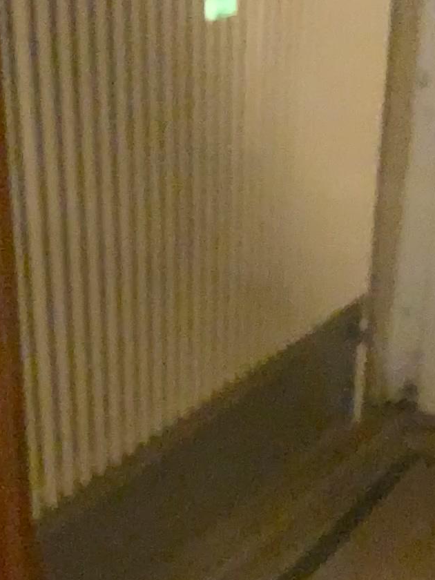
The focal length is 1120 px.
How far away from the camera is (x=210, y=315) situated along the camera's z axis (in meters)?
2.31

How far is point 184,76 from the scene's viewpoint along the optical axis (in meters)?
2.05

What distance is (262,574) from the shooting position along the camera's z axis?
2.46 m

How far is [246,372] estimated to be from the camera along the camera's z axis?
2.56 metres

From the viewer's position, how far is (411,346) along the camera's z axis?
10.4 feet

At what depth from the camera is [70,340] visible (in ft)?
6.10

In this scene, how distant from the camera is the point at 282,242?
100.0 inches

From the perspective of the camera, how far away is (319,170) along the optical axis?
263cm
